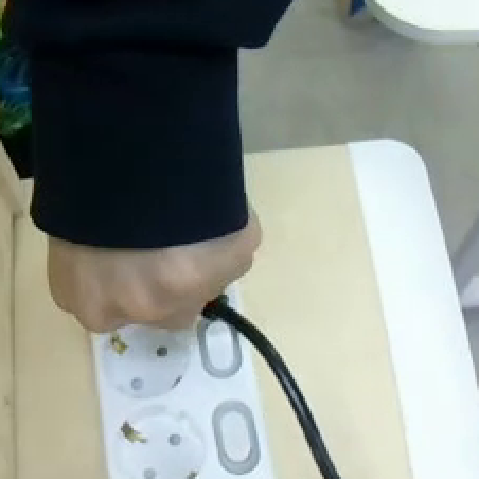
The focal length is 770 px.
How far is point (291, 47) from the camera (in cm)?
162.5
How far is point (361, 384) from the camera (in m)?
0.363
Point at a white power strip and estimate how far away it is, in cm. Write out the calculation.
Location: (185, 433)
Edges: (104, 447), (262, 420)
Apparent size = √((262 - 104)² + (447 - 420)²) = 160 px
Real size ≈ 6.8 cm
Distance from the camera = focal length × real size / apparent size = 770 × 6.8 / 160 = 32.7 cm
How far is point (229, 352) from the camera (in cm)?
32.9
